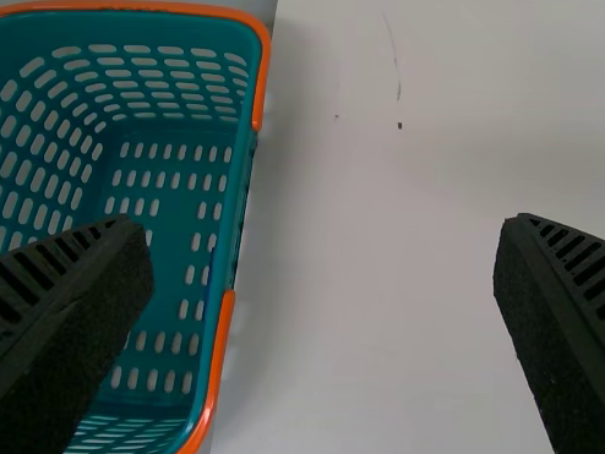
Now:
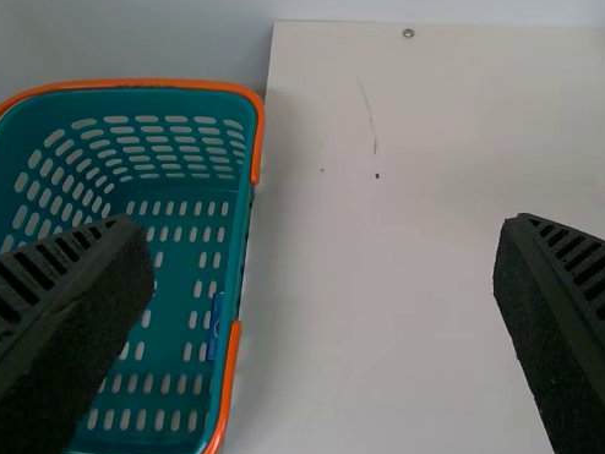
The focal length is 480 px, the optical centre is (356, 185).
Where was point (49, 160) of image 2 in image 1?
[27, 93]
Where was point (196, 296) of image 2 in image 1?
[194, 249]
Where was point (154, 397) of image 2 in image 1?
[148, 354]
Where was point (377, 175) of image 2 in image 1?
[400, 125]
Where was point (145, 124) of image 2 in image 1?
[135, 55]
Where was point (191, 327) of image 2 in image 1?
[188, 282]
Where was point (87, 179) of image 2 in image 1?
[74, 116]
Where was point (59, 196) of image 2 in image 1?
[40, 134]
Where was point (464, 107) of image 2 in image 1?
[505, 48]
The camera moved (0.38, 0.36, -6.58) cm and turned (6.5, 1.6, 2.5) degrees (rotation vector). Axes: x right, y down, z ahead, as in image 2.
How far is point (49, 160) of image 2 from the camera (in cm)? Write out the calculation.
Match in image 1: (27, 93)
Lens distortion: small
Corrected for the turn = (27, 93) rotated by (-6.5, -1.6, -2.5) degrees = (9, 162)
Disparity in x = 9 - 49 = -40 px
Pixels from centre = 9 - 356 = -347 px
Depth = (focal length * move right - pixels from centre * move ahead) / disparity = (480 * 0.38 - (-347) * (-6.58)) / (-40) = (182.4 - 2283.26) / (-40) = -2100.86 / (-40) = 52.5 cm
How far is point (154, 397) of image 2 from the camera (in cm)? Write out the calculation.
Match in image 1: (148, 354)
Lens distortion: small
Corrected for the turn = (148, 354) rotated by (-6.5, -1.6, -2.5) degrees = (130, 431)
Disparity in y = 431 - 397 = 34 px
Pixels from centre = 431 - 185 = 246 px
Depth = (focal length * move down - pixels from centre * move ahead) / disparity = (480 * 0.36 - 246 * (-6.58)) / 34 = (172.8 - (-1618.68)) / 34 = 1791.48 / 34 = 52.7 cm
